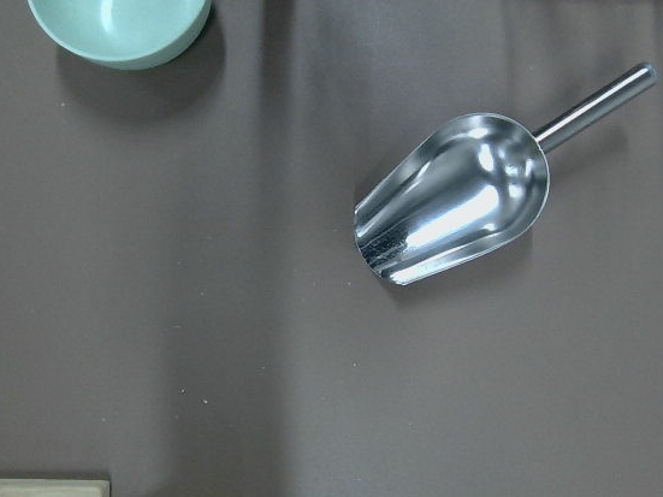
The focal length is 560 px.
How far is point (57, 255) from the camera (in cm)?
43.8
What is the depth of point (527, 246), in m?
0.436
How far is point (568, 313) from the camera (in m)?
0.432
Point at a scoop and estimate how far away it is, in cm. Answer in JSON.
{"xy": [469, 189], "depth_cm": 41.4}
